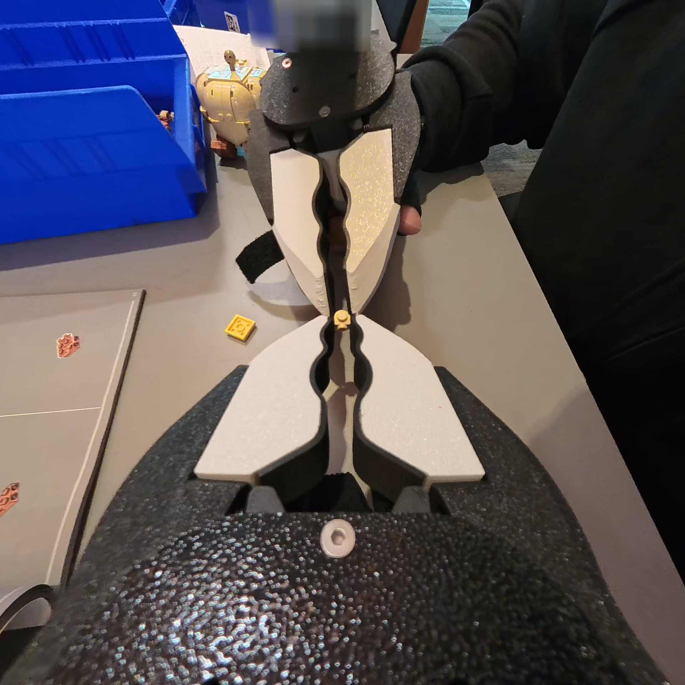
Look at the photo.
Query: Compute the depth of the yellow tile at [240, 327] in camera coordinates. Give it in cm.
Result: Approximately 21.3 centimetres.
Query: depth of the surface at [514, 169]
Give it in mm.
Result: Approximately 1647 millimetres.
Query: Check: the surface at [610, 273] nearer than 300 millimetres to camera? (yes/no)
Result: Yes.
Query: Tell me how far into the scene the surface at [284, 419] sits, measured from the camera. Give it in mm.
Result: Approximately 76 millimetres.
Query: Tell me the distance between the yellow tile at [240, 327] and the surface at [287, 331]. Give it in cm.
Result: Approximately 3.5 centimetres.
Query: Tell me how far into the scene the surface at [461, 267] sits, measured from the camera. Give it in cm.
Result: Approximately 25.0 centimetres.
